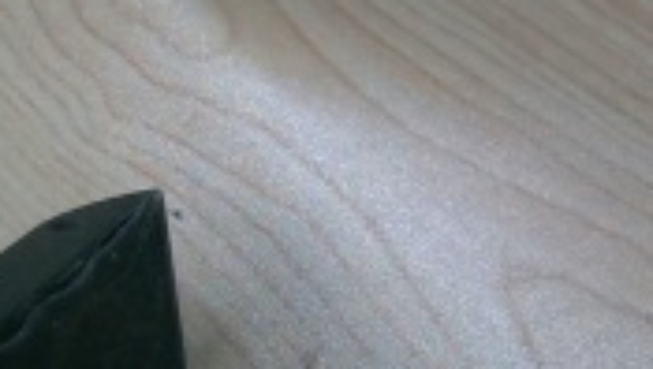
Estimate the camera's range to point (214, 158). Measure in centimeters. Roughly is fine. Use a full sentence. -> The camera sees point (214, 158) at a depth of 12 centimeters.
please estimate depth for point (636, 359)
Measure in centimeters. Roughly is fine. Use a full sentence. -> The z-distance from the camera to point (636, 359) is 9 centimeters.
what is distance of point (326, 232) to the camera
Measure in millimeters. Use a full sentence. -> The range from the camera to point (326, 232) is 107 millimeters.
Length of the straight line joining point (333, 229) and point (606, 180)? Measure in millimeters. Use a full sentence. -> Point (606, 180) lies at a distance from point (333, 229) of about 36 millimeters.
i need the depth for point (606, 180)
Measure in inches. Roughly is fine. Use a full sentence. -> Point (606, 180) has a depth from the camera of 4 inches.
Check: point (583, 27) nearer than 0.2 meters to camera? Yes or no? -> yes
